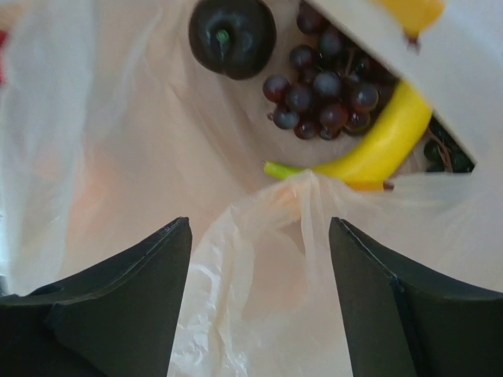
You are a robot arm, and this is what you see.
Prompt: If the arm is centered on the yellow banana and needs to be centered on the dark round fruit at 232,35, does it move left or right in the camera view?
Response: left

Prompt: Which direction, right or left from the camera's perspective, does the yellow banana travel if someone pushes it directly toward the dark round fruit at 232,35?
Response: left

